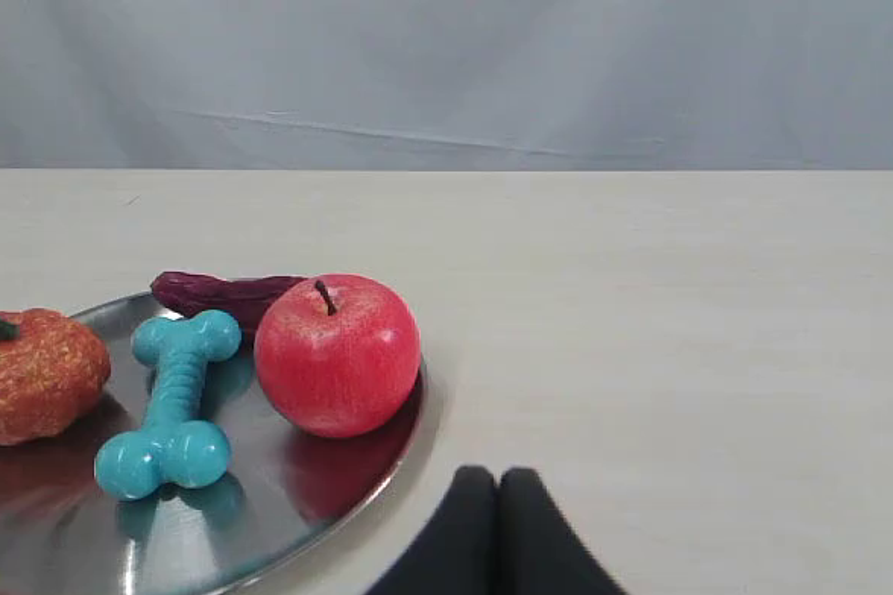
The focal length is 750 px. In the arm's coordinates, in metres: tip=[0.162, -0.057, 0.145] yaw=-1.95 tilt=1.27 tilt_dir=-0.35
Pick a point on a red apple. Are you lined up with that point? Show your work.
Red apple: at (337, 354)
Going straight down, the gripper lands: below the image
Error right in the image ~ -0.075 m
Error up in the image ~ 0.197 m
Image right, in the arm's axes = (cos(yaw), sin(yaw)) = (cos(-1.95), sin(-1.95)) = (-0.370, -0.929)
Image up, in the arm's axes = (-sin(yaw), cos(yaw)) = (0.929, -0.370)
Move = error right * image right + error up * image up = -0.075 * (-0.370, -0.929) + 0.197 * (0.929, -0.370) = (0.211, -0.003) m
New position = tip + move = (0.162, -0.057) + (0.211, -0.003) = (0.373, -0.060) m
Length of the move = sqrt(0.211**2 + (-0.003)**2) = 0.211 m
Lined up (within 0.02 m)? 0.211 >= 0.02, so no
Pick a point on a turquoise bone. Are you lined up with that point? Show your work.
Turquoise bone: at (170, 409)
Going straight down, the gripper lands: below the image
Error right in the image ~ -0.166 m
Error up in the image ~ 0.201 m
Image right, in the arm's axes = (cos(yaw), sin(yaw)) = (cos(-1.95), sin(-1.95)) = (-0.370, -0.929)
Image up, in the arm's axes = (-sin(yaw), cos(yaw)) = (0.929, -0.370)
Move = error right * image right + error up * image up = -0.166 * (-0.370, -0.929) + 0.201 * (0.929, -0.370) = (0.248, 0.080) m
New position = tip + move = (0.162, -0.057) + (0.248, 0.080) = (0.410, 0.023) m
Length of the move = sqrt(0.248**2 + 0.080**2) = 0.261 m
Lined up (within 0.02 m)? 0.261 >= 0.02, so no
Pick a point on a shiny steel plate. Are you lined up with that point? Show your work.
Shiny steel plate: at (193, 553)
Going straight down, the gripper lands: below the image
Error right in the image ~ -0.138 m
Error up in the image ~ 0.128 m
Image right, in the arm's axes = (cos(yaw), sin(yaw)) = (cos(-1.95), sin(-1.95)) = (-0.370, -0.929)
Image up, in the arm's axes = (-sin(yaw), cos(yaw)) = (0.929, -0.370)
Move = error right * image right + error up * image up = -0.138 * (-0.370, -0.929) + 0.128 * (0.929, -0.370) = (0.170, 0.081) m
New position = tip + move = (0.162, -0.057) + (0.170, 0.081) = (0.332, 0.024) m
Length of the move = sqrt(0.170**2 + 0.081**2) = 0.188 m
Lined up (within 0.02 m)? 0.188 >= 0.02, so no
